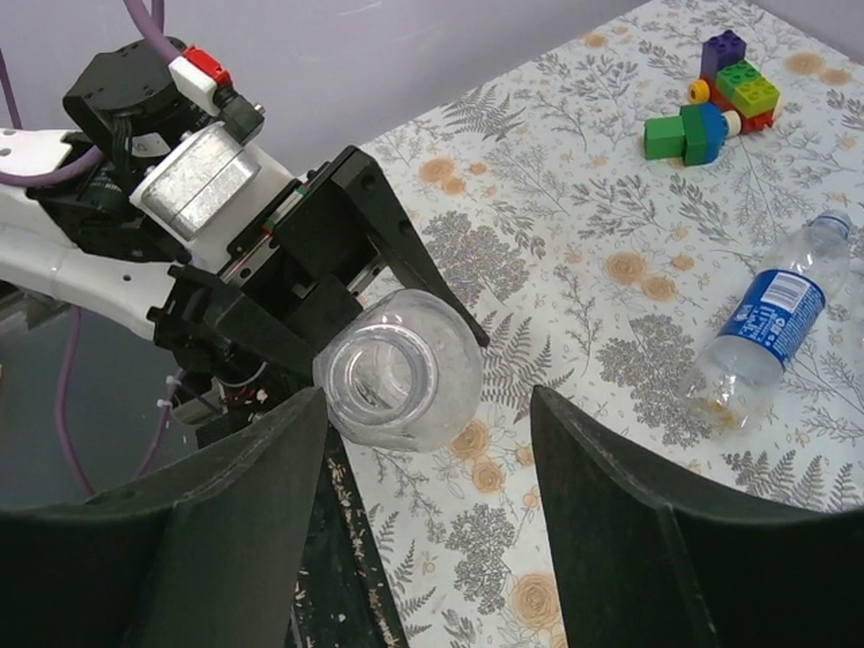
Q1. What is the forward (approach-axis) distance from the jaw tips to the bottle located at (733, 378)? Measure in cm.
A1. 17.7cm

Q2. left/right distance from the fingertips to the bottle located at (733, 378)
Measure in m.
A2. 0.257m right

